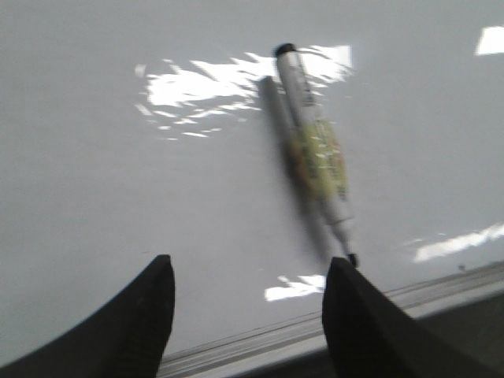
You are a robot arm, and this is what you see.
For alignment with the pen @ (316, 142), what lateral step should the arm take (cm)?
3.6 centimeters right

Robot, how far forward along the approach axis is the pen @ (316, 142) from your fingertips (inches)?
approx. 4.1 inches

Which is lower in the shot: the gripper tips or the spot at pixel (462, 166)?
the gripper tips

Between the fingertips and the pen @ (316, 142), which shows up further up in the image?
the pen @ (316, 142)

